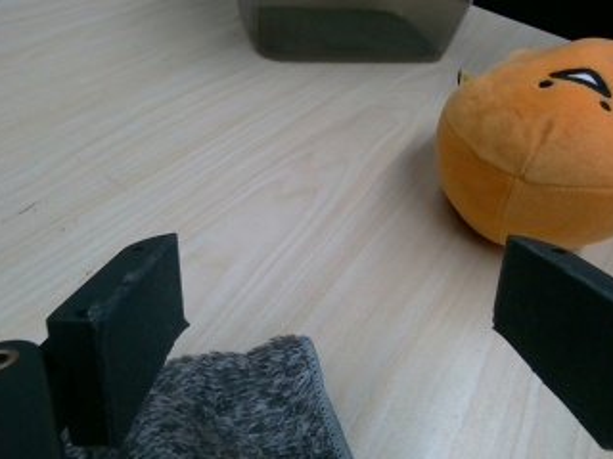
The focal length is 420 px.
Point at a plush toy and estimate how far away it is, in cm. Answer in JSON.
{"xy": [571, 132], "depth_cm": 18.0}
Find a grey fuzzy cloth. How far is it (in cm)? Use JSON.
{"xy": [236, 406], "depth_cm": 15.6}
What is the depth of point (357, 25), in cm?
37.1
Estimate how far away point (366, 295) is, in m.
0.217
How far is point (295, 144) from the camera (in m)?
0.295
